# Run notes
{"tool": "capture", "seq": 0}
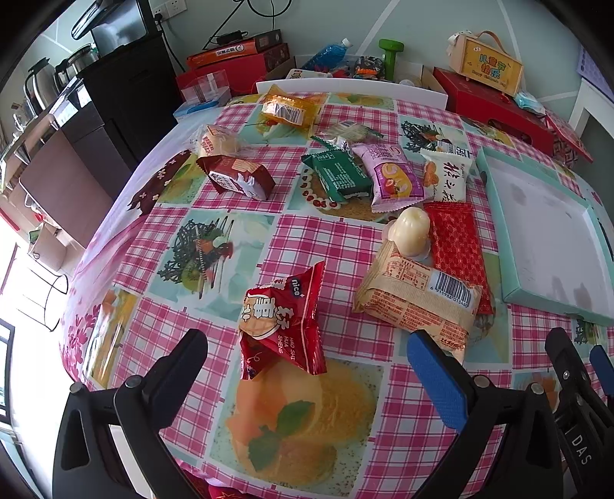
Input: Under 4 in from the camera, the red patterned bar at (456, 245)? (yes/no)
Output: No.
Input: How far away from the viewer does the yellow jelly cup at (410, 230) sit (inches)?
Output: 7.2 in.
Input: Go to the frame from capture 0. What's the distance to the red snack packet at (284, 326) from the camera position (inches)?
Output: 5.3 in.
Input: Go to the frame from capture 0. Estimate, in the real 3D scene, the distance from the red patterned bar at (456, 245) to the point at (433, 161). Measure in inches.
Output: 3.9 in.
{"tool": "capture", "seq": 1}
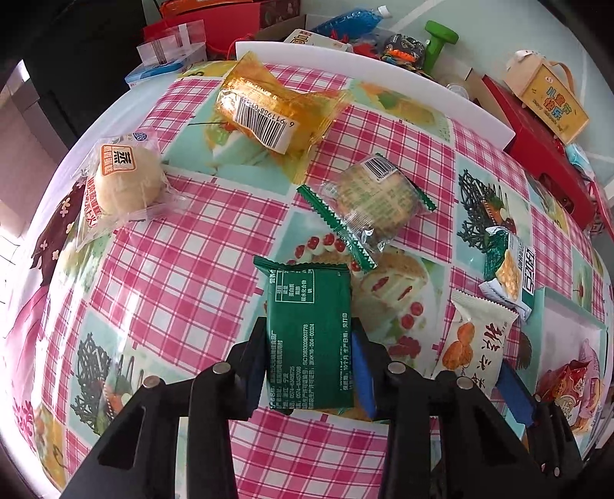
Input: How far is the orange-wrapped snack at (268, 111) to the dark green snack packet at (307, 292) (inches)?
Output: 4.4 in.
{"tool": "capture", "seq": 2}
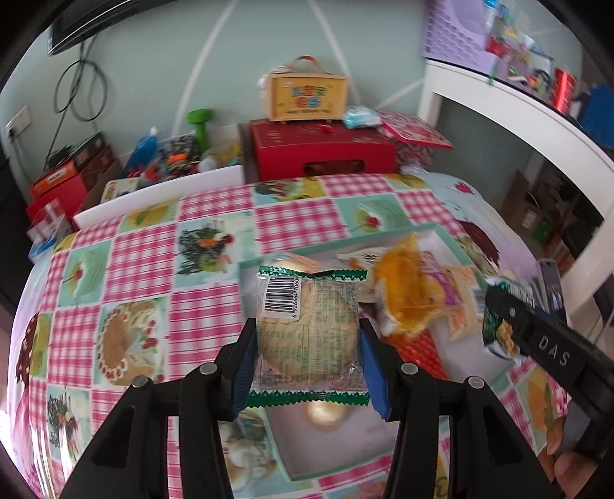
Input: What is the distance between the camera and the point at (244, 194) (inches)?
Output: 14.6 in.
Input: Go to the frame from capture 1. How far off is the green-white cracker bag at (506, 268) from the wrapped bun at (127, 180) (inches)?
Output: 10.5 in.
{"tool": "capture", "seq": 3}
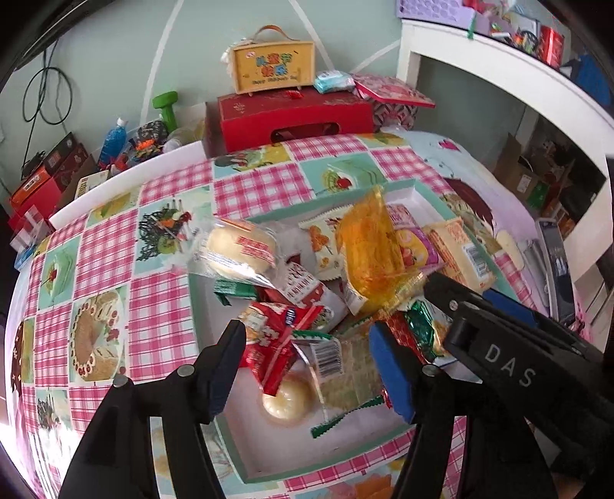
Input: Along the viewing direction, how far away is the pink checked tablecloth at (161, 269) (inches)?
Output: 9.5 in.
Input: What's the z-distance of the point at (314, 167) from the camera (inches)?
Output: 12.7 in.
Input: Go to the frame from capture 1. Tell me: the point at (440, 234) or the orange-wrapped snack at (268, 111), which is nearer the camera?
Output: The orange-wrapped snack at (268, 111).
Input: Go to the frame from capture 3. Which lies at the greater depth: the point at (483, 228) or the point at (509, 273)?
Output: The point at (483, 228).
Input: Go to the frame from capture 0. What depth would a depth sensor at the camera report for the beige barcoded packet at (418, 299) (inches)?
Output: 5.9 in.
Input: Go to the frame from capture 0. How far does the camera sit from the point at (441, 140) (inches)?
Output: 11.3 in.
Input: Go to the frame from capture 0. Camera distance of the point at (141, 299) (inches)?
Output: 8.2 in.
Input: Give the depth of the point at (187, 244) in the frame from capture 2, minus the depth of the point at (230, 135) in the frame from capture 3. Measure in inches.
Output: -3.2 in.
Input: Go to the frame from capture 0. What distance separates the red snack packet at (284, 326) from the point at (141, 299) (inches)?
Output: 7.1 in.
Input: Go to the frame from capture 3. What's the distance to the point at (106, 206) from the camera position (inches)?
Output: 11.3 in.
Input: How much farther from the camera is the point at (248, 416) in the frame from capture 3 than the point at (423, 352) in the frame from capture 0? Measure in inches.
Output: 2.7 in.
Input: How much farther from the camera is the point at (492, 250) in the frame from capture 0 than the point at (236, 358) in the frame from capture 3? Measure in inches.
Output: 3.9 in.
